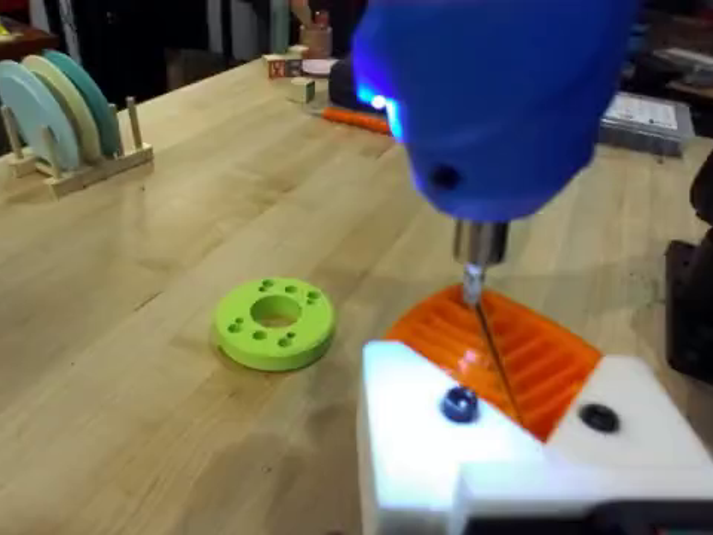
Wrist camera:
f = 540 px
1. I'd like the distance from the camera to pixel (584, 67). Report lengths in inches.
3.4 in
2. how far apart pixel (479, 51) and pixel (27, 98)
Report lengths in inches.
22.2 in
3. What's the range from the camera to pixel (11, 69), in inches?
20.2 in
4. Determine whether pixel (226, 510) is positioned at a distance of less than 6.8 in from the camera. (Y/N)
N
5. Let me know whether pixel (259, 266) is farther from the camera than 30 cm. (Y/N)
Y
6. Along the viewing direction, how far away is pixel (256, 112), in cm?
79.1 cm
